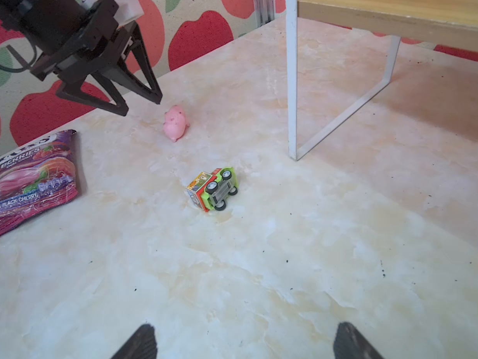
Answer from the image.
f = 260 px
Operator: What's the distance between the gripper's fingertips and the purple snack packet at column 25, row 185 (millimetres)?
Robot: 371
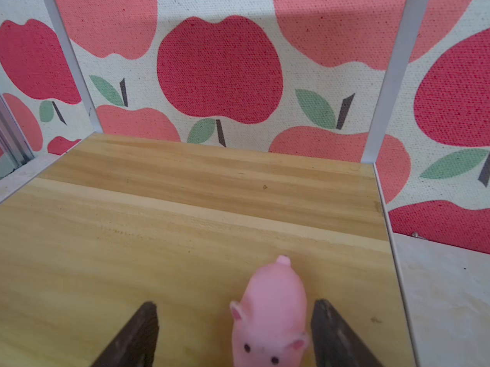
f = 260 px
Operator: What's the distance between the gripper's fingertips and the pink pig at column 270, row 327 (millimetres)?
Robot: 17
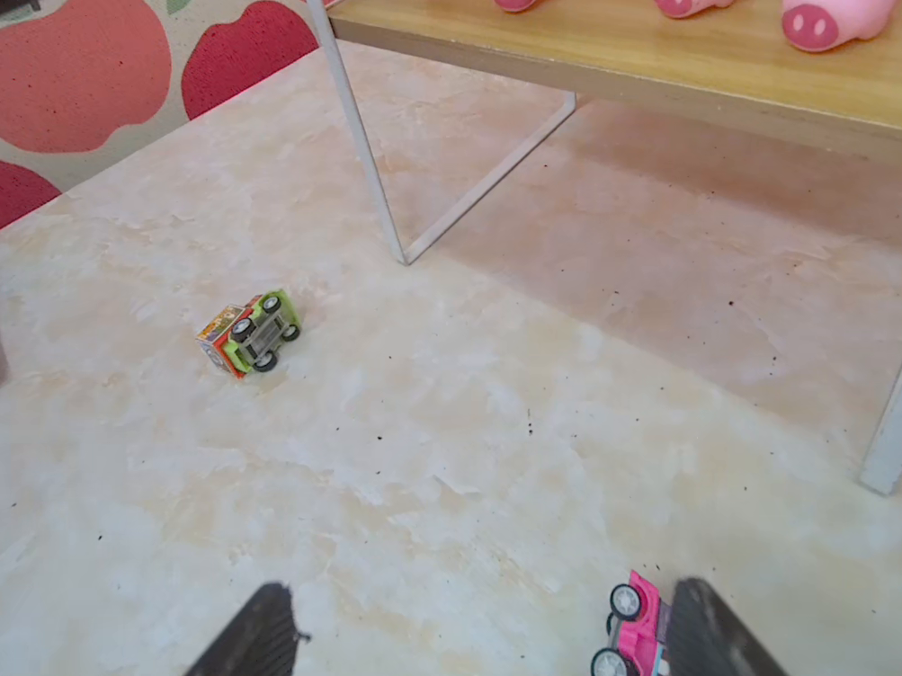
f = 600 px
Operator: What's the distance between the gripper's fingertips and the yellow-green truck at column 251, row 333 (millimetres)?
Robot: 297
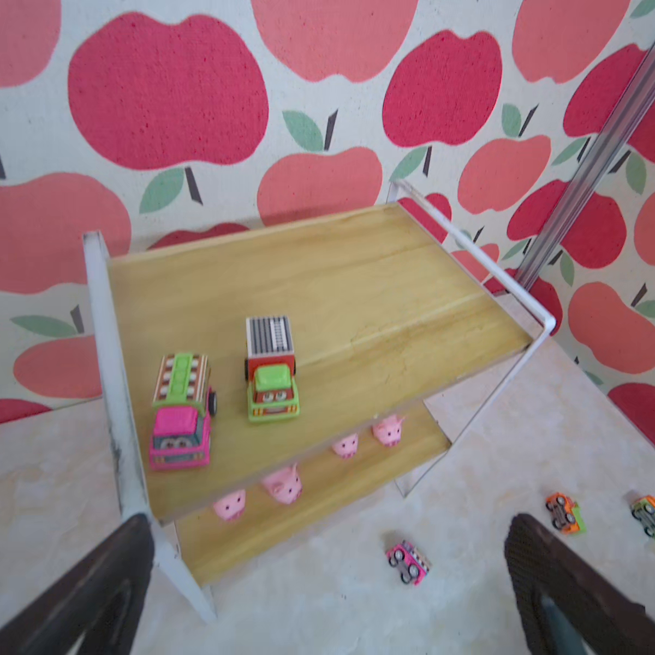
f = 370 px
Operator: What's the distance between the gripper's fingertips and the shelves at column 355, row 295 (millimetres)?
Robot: 213
